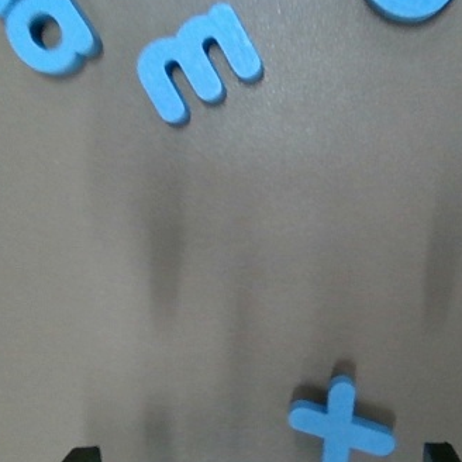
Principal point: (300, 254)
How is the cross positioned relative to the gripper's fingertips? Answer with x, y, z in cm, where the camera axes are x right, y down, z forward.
(2.2, -0.3, 2.2)
